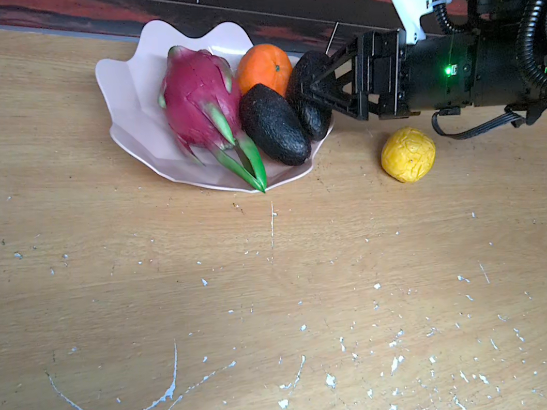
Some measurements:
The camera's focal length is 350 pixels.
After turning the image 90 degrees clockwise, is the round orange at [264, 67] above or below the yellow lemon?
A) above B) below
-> A) above
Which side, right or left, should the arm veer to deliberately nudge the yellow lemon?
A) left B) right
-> B) right
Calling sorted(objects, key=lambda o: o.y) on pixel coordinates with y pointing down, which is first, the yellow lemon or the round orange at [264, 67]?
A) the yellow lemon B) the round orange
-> B) the round orange
